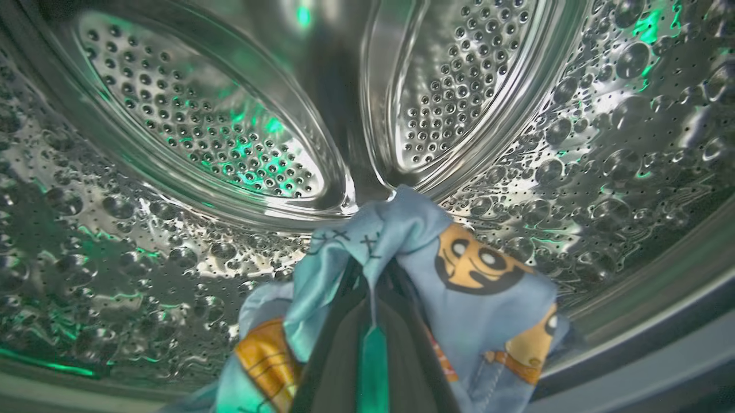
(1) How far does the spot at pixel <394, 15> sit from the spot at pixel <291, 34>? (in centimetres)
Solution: About 9.5 cm.
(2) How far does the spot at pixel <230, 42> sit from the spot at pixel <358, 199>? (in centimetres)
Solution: About 22.2 cm.
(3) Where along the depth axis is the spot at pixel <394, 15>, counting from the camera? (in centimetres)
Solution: About 25.5 cm.
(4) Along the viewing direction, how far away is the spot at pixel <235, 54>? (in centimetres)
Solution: About 26.3 cm.
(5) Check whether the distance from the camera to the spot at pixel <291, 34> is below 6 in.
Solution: No.
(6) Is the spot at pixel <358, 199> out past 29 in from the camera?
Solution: No.
